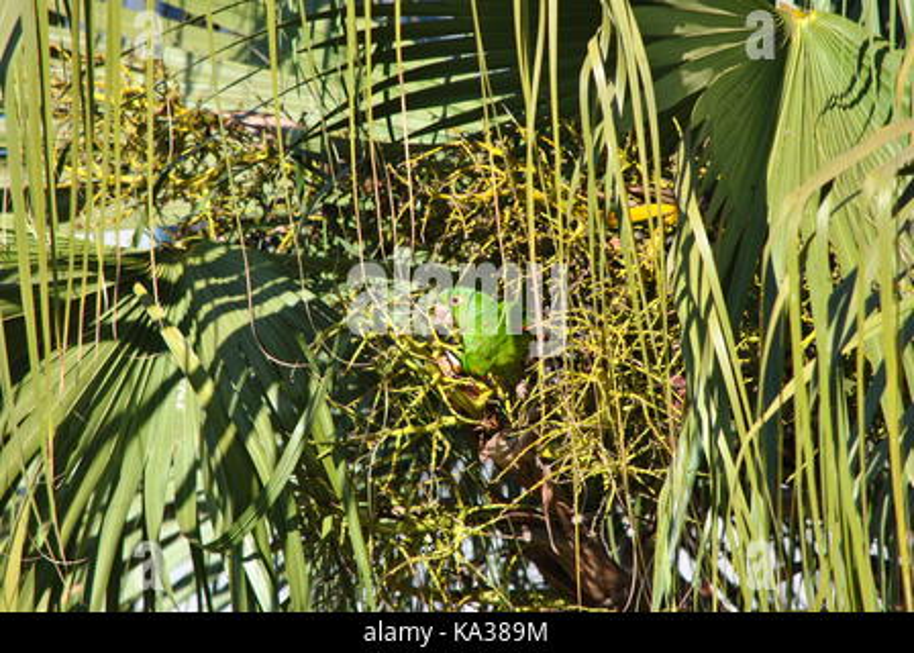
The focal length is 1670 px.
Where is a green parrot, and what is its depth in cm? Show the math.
Pixel: (486, 335)
Opposite edges: (453, 288), (517, 382)
Size in the image = √((517 - 453)² + (382 - 288)²) = 114 px
Actual size ≈ 19.0 cm
Distance from the camera = focal length · actual size / size in the image = 1670 · 19.0 / 114 = 278.3 cm
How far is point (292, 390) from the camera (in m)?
2.848
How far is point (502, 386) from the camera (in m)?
2.920
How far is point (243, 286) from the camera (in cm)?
295.4
